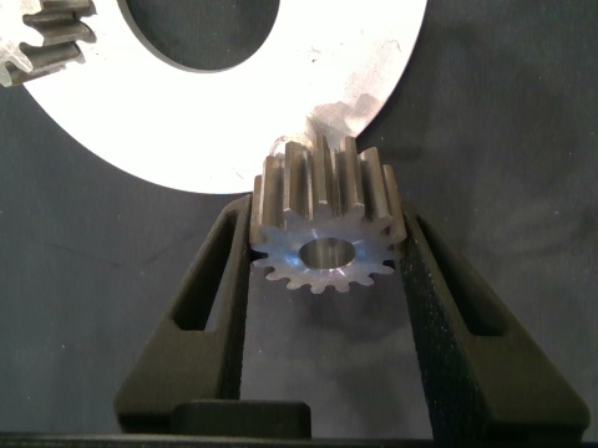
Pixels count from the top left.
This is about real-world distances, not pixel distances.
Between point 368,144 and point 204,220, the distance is 7.2 centimeters.
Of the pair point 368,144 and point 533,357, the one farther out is point 368,144.
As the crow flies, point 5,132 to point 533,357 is 18.1 centimeters.
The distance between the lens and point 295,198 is 9.9 centimeters.
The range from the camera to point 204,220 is 16.7 centimeters.
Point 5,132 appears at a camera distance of 14.9 centimeters.
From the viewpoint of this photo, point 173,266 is 17.9 centimeters away.
